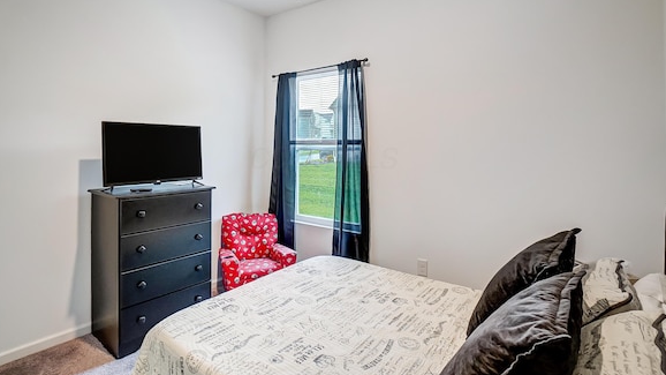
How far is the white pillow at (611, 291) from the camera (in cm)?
124.2
